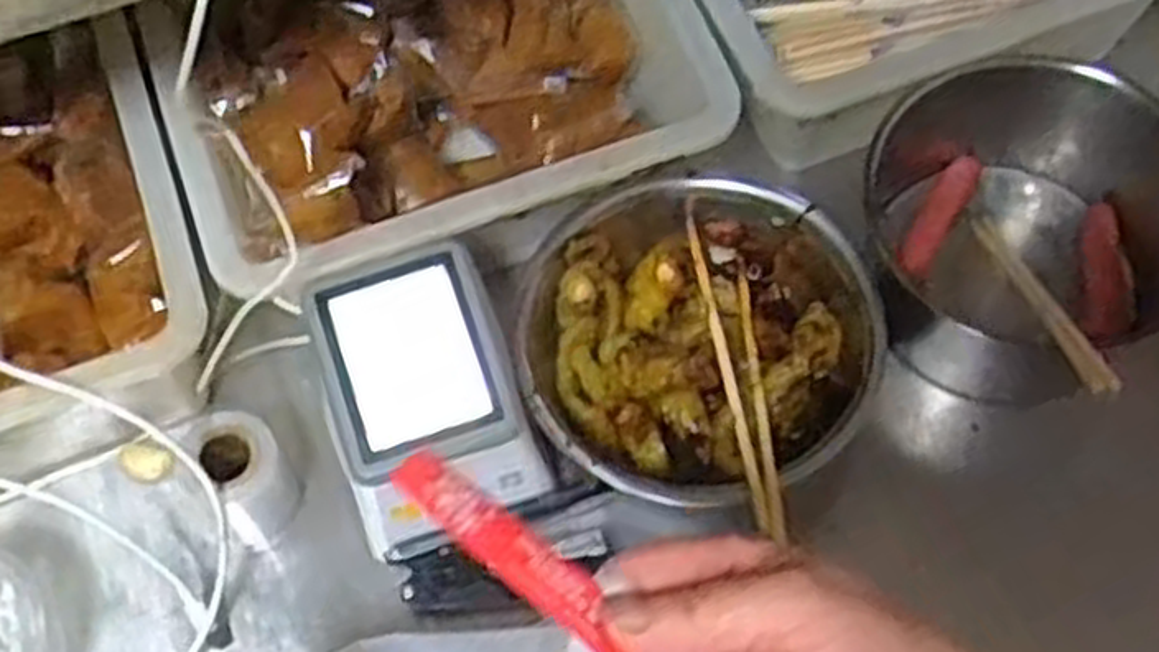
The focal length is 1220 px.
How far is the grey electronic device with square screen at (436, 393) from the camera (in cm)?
60.6
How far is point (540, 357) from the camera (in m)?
0.614
